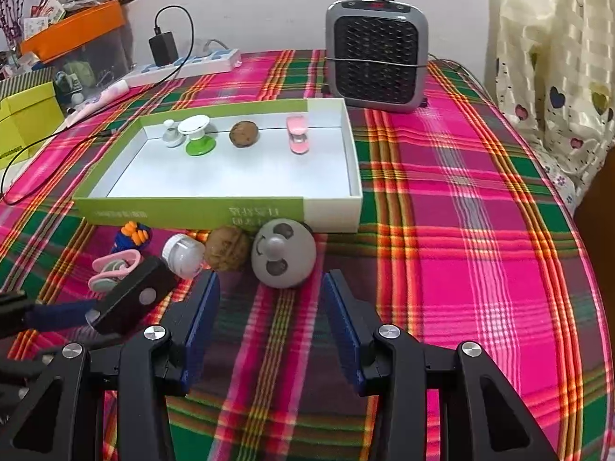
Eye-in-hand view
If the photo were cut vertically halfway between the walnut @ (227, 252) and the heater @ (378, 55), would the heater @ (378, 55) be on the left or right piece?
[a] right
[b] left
[a]

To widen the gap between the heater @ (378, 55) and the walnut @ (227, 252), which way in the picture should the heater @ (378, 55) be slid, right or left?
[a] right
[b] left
[a]

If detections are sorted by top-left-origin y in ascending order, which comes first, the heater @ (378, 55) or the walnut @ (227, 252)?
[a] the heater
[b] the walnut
[a]

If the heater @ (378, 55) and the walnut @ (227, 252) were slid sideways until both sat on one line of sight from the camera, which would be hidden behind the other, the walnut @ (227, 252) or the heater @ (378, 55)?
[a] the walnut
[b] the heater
[b]

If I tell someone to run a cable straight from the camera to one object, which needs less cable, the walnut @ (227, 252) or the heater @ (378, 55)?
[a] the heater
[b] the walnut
[b]

